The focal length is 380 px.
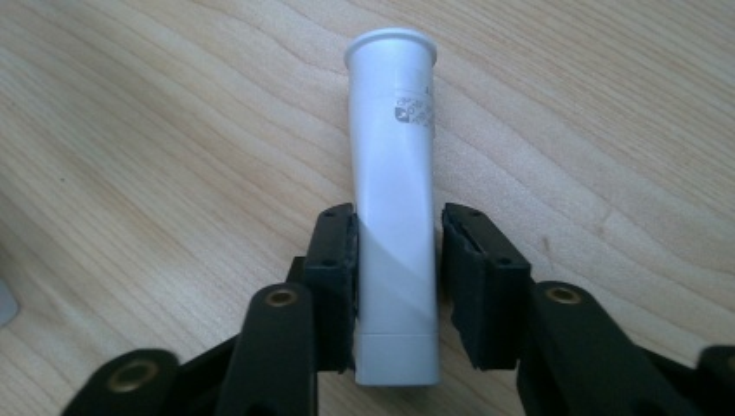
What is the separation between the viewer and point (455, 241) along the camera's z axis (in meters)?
0.083

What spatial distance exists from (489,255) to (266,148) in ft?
0.257

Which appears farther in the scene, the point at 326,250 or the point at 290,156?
the point at 290,156

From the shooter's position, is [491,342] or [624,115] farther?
[624,115]

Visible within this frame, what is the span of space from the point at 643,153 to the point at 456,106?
61mm

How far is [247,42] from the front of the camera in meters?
0.127

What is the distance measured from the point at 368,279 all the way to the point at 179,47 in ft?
0.348

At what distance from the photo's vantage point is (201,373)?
61 millimetres

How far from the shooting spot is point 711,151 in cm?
11.8

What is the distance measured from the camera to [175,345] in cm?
10.7

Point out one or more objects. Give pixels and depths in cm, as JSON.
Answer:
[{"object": "tube", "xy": [394, 148], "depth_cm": 9.5}]

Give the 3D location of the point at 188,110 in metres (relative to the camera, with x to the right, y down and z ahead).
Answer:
(-0.058, -0.032, 0.122)

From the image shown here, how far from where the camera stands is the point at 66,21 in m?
0.129

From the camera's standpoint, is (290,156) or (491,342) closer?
(491,342)

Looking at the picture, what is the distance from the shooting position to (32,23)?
0.422 feet

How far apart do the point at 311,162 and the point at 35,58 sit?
10.1cm

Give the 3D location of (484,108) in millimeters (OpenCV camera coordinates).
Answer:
(38, -32, 122)

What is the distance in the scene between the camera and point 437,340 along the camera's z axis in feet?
0.250
